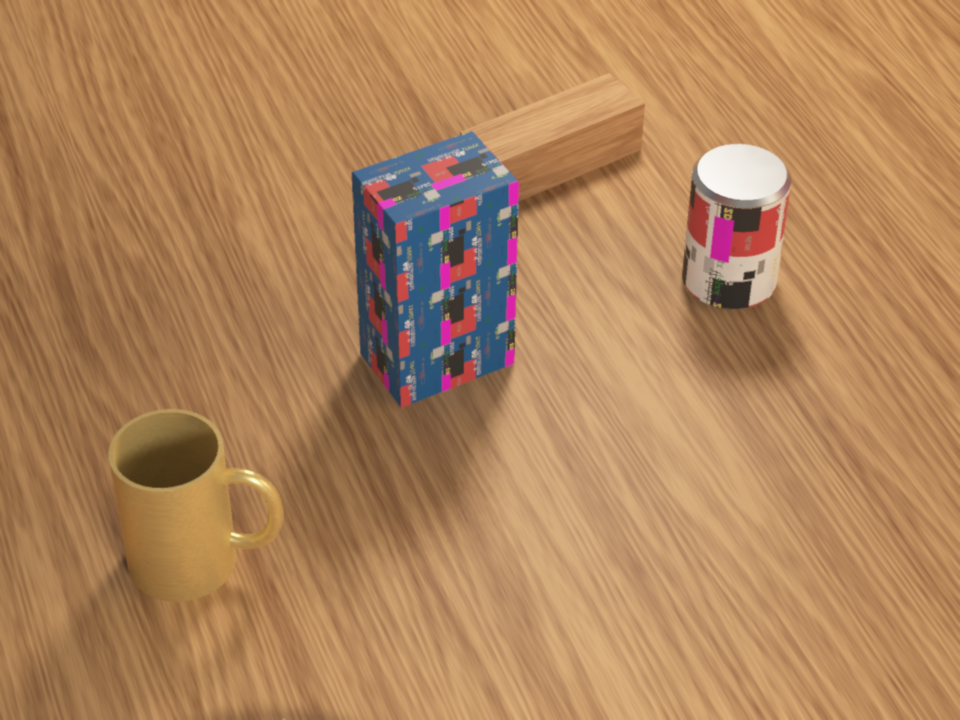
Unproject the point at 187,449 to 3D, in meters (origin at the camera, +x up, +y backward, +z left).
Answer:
(-0.060, -1.342, 0.195)

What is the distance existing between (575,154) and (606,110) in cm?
4.5

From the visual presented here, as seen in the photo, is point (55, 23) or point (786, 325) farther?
point (55, 23)

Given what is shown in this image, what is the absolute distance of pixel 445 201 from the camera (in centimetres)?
137.1

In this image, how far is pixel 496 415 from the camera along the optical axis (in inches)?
57.90

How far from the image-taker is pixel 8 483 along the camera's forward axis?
55.88 inches

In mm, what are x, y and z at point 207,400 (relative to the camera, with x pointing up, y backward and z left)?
(-30, -1480, 200)

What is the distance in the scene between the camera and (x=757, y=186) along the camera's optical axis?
1.489m

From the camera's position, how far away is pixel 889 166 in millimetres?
1683

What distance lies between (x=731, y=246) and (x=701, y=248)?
2.7 centimetres

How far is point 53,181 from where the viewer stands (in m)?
1.662

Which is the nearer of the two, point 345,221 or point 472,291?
point 472,291

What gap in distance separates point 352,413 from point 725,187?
321mm

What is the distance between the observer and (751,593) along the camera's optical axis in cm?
135.2

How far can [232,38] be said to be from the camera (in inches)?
71.27

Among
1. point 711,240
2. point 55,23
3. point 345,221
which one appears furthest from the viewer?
point 55,23

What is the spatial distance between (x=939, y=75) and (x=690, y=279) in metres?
0.380
